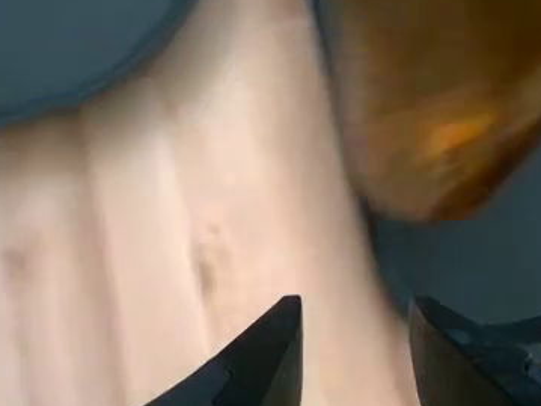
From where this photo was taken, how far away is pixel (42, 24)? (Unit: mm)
289 millimetres
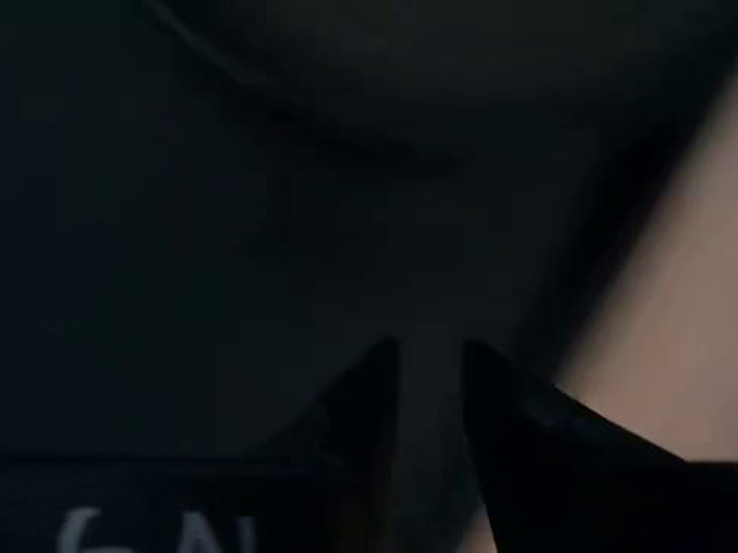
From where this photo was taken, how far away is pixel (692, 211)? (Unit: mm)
179 millimetres
